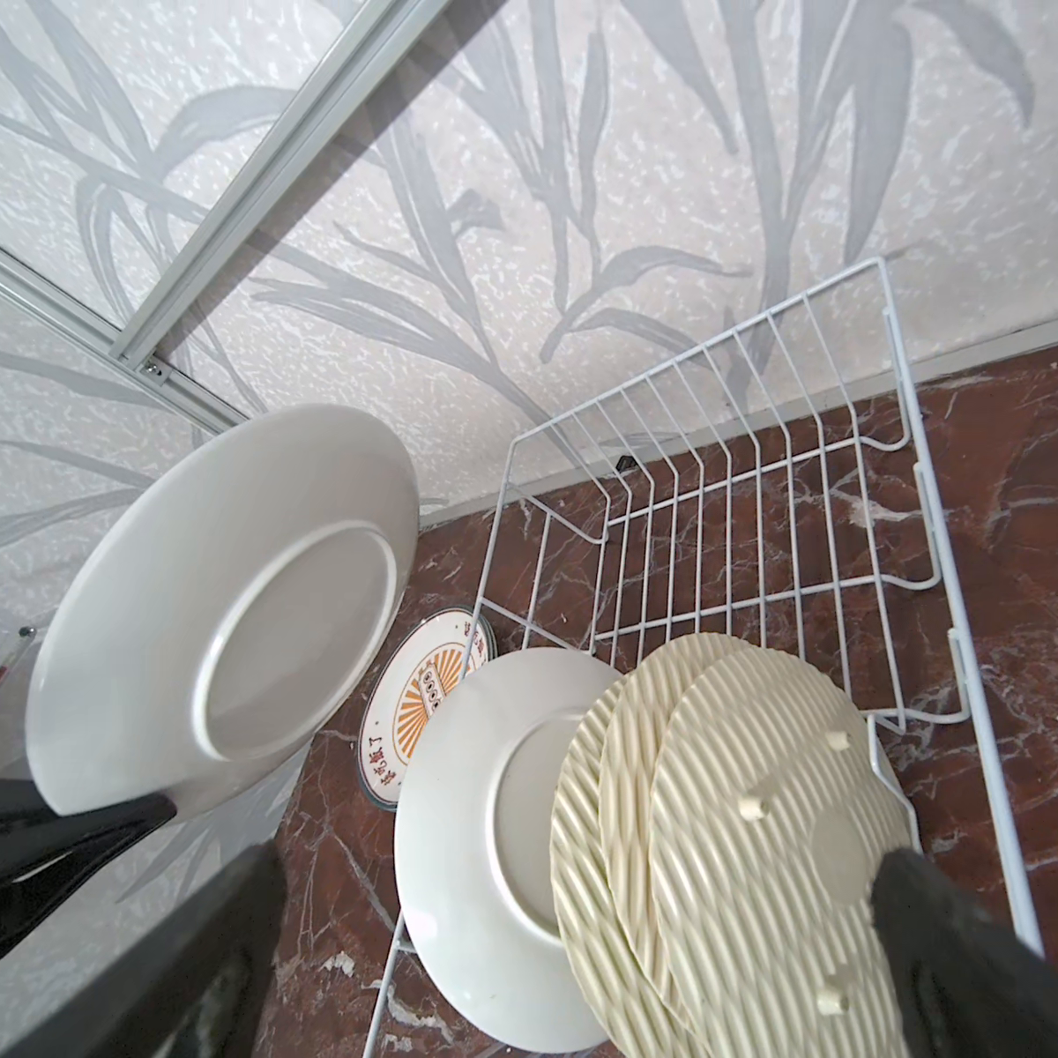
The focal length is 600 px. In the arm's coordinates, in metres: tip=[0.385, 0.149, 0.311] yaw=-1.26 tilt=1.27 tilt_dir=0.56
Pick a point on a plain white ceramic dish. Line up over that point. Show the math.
Plain white ceramic dish: pixel (230, 604)
Where the gripper would land: (990, 1022)
Gap right in the picture ≈ -0.148 m
Gap up in the picture ≈ 0.102 m
Picture right, in the arm's axes = (cos(yaw), sin(yaw)) = (cos(-1.26), sin(-1.26)) = (0.306, -0.952)
Picture up, in the arm's axes = (-sin(yaw), cos(yaw)) = (0.952, 0.306)
Move = gap right × picture right + gap up × picture up = -0.148 × (0.306, -0.952) + 0.102 × (0.952, 0.306) = (0.052, 0.172) m
New position = tip + move = (0.385, 0.149) + (0.052, 0.172) = (0.437, 0.321) m
Length of the move = √(0.052² + 0.172²) = 0.180 m
Lined up already (within 0.02 m)? 0.180 ≥ 0.02, so no
